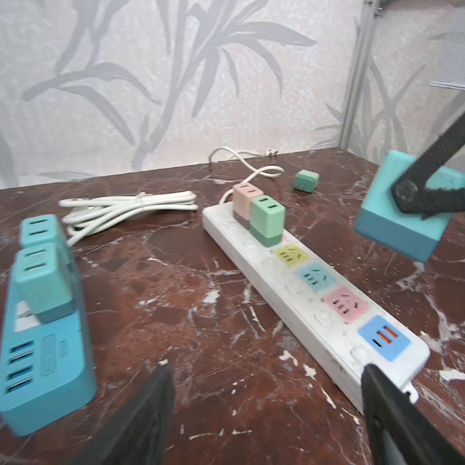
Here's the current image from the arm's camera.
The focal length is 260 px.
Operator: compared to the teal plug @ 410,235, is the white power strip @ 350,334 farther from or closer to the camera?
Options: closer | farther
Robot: farther
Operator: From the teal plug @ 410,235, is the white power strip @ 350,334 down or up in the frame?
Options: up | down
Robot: down
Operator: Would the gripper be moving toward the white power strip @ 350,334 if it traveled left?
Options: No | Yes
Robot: No
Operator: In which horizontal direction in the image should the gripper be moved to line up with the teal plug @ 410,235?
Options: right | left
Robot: right
